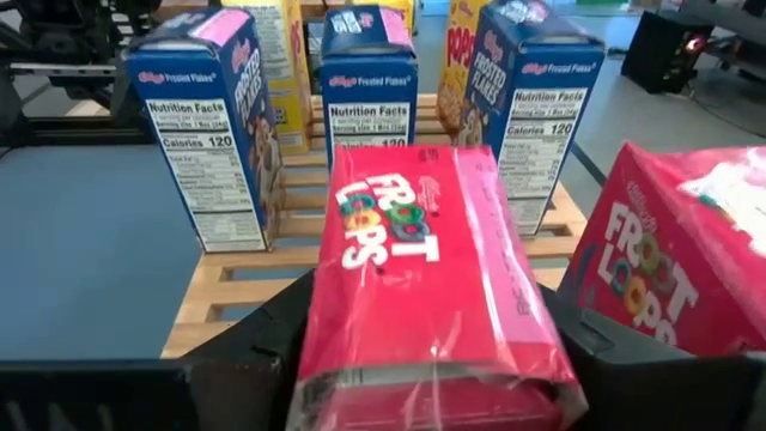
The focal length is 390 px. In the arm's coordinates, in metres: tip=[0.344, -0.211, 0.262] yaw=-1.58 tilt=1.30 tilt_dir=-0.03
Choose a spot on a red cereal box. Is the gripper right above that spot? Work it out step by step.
Red cereal box: pixel (435, 353)
Going straight down, the gripper lands at: (416, 278)
Gap right in the picture ≈ -0.004 m
Gap up in the picture ≈ -0.043 m
Picture right, in the arm's axes = (cos(yaw), sin(yaw)) = (cos(-1.58), sin(-1.58)) = (-0.009, -1.000)
Picture up, in the arm's axes = (-sin(yaw), cos(yaw)) = (1.000, -0.009)
Move = gap right · picture right + gap up · picture up = -0.004 · (-0.009, -1.000) + (-0.043) · (1.000, -0.009) = (-0.043, 0.004) m
Goal = tip + move = (0.344, -0.211) + (-0.043, 0.004) = (0.301, -0.207) m
Length of the move = √((-0.043)² + 0.004²) = 0.043 m
Lined up (within 0.02 m)? 0.043 ≥ 0.02, so no
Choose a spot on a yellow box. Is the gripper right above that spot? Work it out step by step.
Yellow box: pixel (293, 78)
Going straight down, the gripper lands at: (416, 278)
Gap right in the picture ≈ -0.071 m
Gap up in the picture ≈ 0.206 m
Picture right, in the arm's axes = (cos(yaw), sin(yaw)) = (cos(-1.58), sin(-1.58)) = (-0.009, -1.000)
Picture up, in the arm's axes = (-sin(yaw), cos(yaw)) = (1.000, -0.009)
Move = gap right · picture right + gap up · picture up = -0.071 · (-0.009, -1.000) + 0.206 · (1.000, -0.009) = (0.207, 0.069) m
Goal = tip + move = (0.344, -0.211) + (0.207, 0.069) = (0.551, -0.142) m
Length of the move = √(0.207² + 0.069²) = 0.218 m
Lined up (within 0.02 m)? 0.218 ≥ 0.02, so no
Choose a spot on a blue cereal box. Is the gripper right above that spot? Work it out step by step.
Blue cereal box: pixel (195, 70)
Going straight down, the gripper lands at: (416, 278)
Gap right in the picture ≈ -0.091 m
Gap up in the picture ≈ 0.092 m
Picture right, in the arm's axes = (cos(yaw), sin(yaw)) = (cos(-1.58), sin(-1.58)) = (-0.009, -1.000)
Picture up, in the arm's axes = (-sin(yaw), cos(yaw)) = (1.000, -0.009)
Move = gap right · picture right + gap up · picture up = -0.091 · (-0.009, -1.000) + 0.092 · (1.000, -0.009) = (0.093, 0.090) m
Goal = tip + move = (0.344, -0.211) + (0.093, 0.090) = (0.437, -0.121) m
Length of the move = √(0.093² + 0.090²) = 0.129 m
Lined up (within 0.02 m)? 0.129 ≥ 0.02, so no
